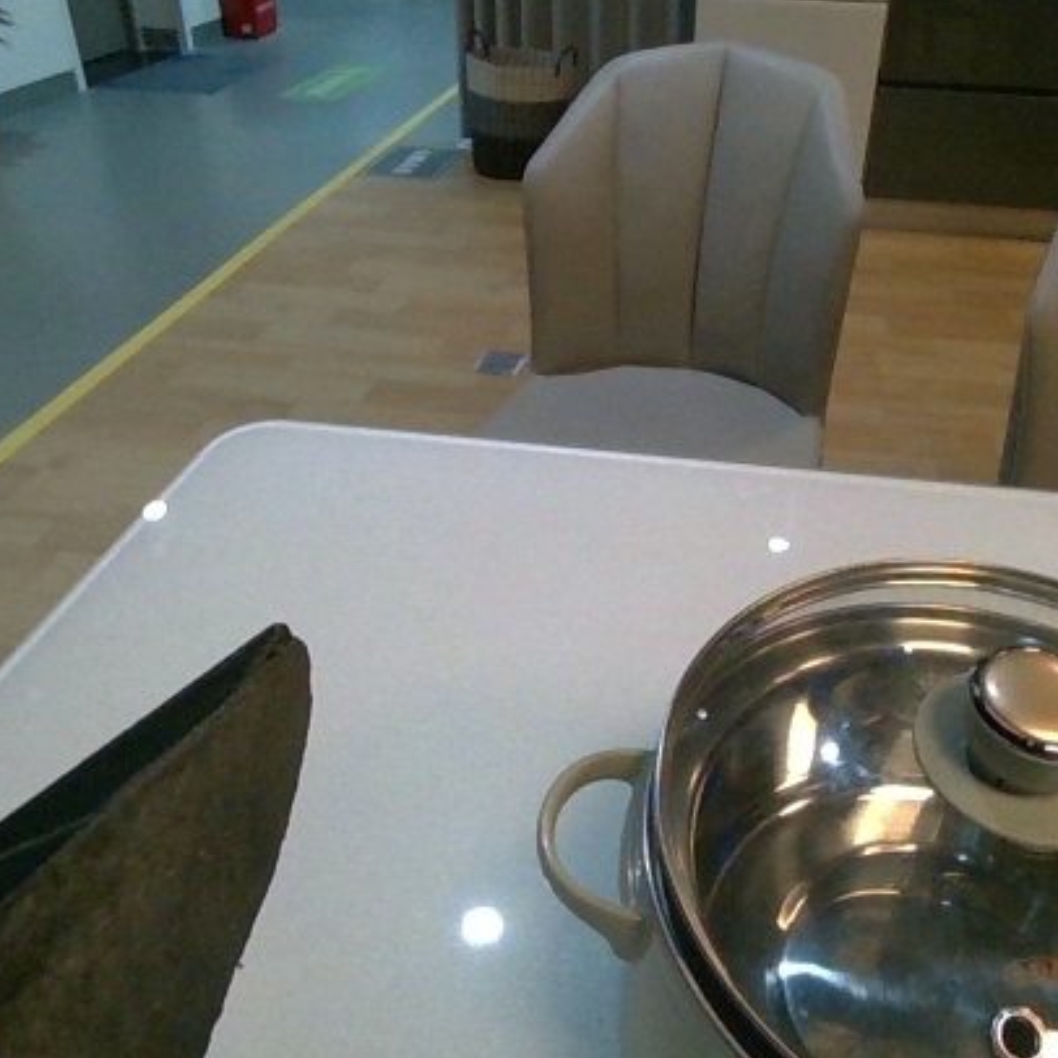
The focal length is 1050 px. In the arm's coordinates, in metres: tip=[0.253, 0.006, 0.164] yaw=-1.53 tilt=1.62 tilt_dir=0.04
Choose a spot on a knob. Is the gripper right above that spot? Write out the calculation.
Knob: at (1038, 707)
Going straight down, the gripper lands: below the picture
Gap right in the picture ≈ 0.121 m
Gap up in the picture ≈ 0.171 m
Picture right, in the arm's axes = (cos(yaw), sin(yaw)) = (cos(-1.53), sin(-1.53)) = (0.041, -0.999)
Picture up, in the arm's axes = (-sin(yaw), cos(yaw)) = (0.999, 0.041)
Move = gap right × picture right + gap up × picture up = 0.121 × (0.041, -0.999) + 0.171 × (0.999, 0.041) = (0.176, -0.114) m
Target = tip + move = (0.253, 0.006) + (0.176, -0.114) = (0.429, -0.108) m
Length of the move = √(0.176² + (-0.114)²) = 0.210 m
Lined up (within 0.02 m)? 0.210 ≥ 0.02, so no
